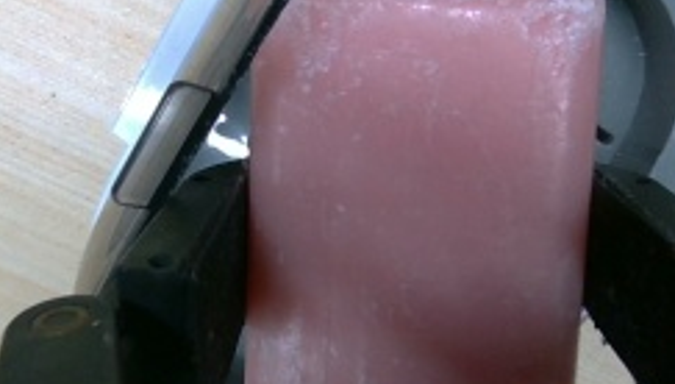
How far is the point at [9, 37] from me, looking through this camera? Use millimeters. 158
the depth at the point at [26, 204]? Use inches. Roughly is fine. 7
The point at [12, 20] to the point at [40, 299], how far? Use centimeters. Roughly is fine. 8
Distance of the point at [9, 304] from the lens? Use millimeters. 184
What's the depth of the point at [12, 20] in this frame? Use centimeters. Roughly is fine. 16
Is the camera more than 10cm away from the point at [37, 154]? Yes.
